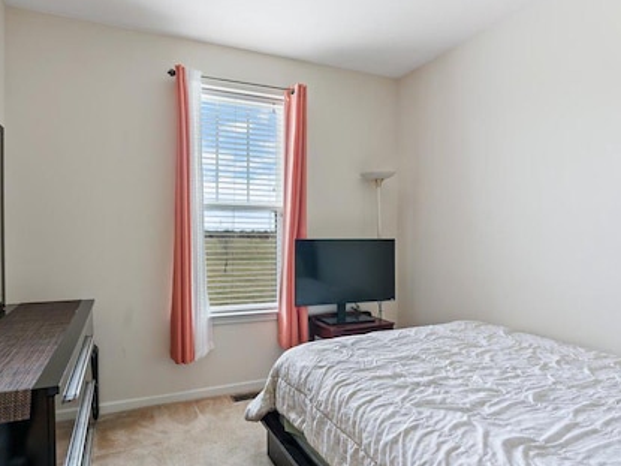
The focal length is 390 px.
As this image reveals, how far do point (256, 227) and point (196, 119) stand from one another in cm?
93

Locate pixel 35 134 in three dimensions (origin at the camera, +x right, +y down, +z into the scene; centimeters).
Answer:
(-178, -63, 247)

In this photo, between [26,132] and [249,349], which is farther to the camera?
[249,349]

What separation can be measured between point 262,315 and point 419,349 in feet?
4.80

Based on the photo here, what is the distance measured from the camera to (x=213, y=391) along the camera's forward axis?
2.93 meters

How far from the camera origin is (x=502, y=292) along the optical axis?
2.74 metres

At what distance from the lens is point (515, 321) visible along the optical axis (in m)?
2.64

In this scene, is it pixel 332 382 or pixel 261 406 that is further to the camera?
pixel 261 406

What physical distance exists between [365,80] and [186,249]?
2.22 m

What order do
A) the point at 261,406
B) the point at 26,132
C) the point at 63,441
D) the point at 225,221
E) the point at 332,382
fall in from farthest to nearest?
the point at 225,221 > the point at 26,132 > the point at 261,406 > the point at 332,382 > the point at 63,441

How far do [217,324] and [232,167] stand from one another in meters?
1.23

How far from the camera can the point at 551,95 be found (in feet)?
8.14

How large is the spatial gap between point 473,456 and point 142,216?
246cm

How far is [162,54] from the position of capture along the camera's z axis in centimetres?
283

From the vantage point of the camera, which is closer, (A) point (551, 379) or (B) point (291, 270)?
(A) point (551, 379)

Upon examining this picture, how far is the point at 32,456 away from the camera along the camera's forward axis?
3.24ft

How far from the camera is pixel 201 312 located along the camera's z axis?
280cm

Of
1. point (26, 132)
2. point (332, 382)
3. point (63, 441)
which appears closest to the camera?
point (63, 441)

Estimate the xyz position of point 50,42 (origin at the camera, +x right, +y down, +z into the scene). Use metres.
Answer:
(-1.71, -1.24, 2.53)

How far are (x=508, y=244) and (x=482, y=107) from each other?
102 cm

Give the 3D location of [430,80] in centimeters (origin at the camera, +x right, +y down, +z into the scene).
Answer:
(100, -128, 340)

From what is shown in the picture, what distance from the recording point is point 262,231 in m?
3.21

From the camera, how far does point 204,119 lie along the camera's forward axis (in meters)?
2.99
